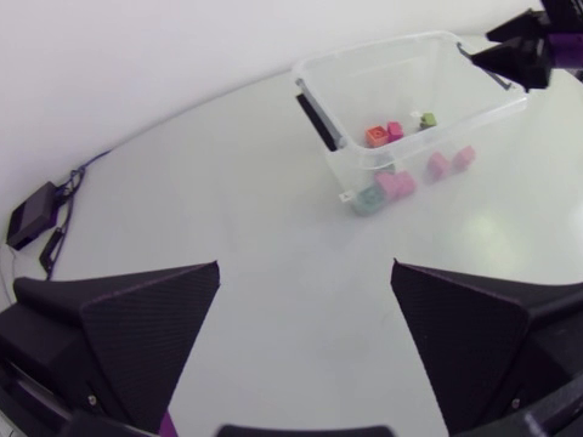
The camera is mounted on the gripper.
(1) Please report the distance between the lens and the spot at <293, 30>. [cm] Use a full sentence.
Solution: From the lens, the spot at <293, 30> is about 51 cm away.
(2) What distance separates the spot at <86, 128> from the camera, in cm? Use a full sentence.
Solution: The camera is separated from the spot at <86, 128> by 51 cm.
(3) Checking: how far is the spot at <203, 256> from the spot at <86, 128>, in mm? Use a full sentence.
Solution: The vector from the spot at <203, 256> to the spot at <86, 128> has a length of 468 mm.
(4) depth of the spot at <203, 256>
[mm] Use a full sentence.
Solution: The distance from the camera to the spot at <203, 256> is 413 mm.
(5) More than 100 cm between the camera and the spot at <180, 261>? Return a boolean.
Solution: false
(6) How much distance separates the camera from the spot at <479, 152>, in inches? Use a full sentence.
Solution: Along the camera's viewing axis, the spot at <479, 152> is 16 in out.
